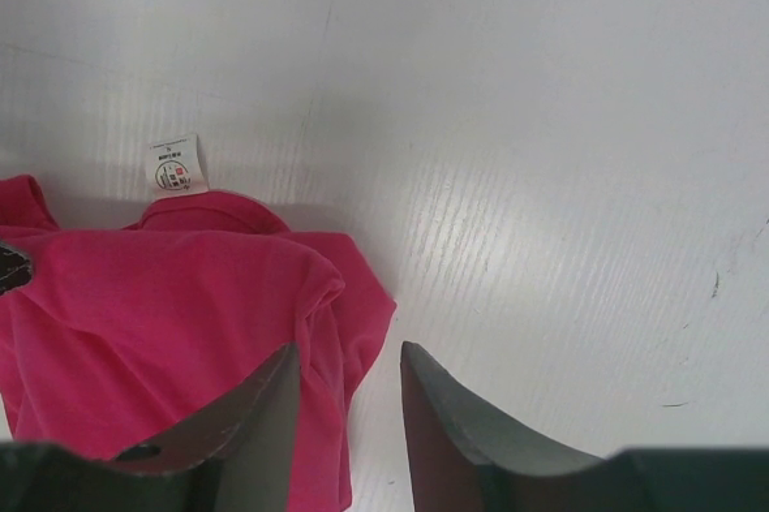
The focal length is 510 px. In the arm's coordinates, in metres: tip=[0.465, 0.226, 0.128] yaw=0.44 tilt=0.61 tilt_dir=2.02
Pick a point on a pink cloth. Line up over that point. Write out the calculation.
Pink cloth: at (138, 321)
Where the gripper would land: (353, 280)
Error right in the picture ≈ -0.085 m
Error up in the picture ≈ -0.006 m
Picture right, in the arm's axes = (cos(yaw), sin(yaw)) = (cos(0.44), sin(0.44)) = (0.905, 0.426)
Picture up, in the arm's axes = (-sin(yaw), cos(yaw)) = (-0.426, 0.905)
Move = error right × picture right + error up × picture up = -0.085 × (0.905, 0.426) + (-0.006) × (-0.426, 0.905) = (-0.074, -0.042) m
Target = tip + move = (0.465, 0.226) + (-0.074, -0.042) = (0.391, 0.184) m
Length of the move = √((-0.074)² + (-0.042)²) = 0.085 m
Lined up already (within 0.02 m)? 0.085 ≥ 0.02, so no
